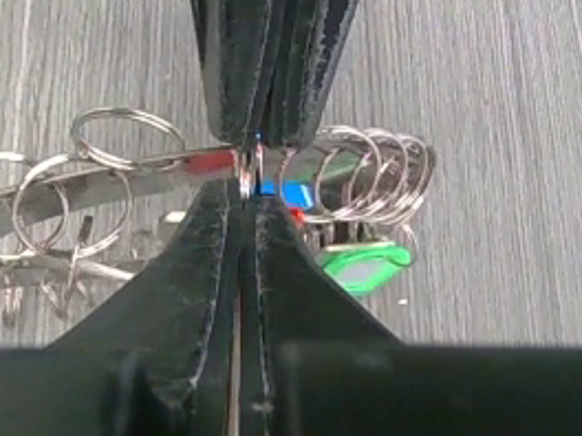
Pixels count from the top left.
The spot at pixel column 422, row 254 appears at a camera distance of 12.9 inches.
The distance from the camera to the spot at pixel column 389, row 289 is 12.7 inches.
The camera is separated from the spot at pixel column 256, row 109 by 5.2 inches.
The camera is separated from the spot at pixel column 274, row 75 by 5.1 inches.
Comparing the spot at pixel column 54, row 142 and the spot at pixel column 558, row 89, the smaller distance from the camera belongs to the spot at pixel column 54, row 142.
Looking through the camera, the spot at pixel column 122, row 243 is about 11.7 inches away.
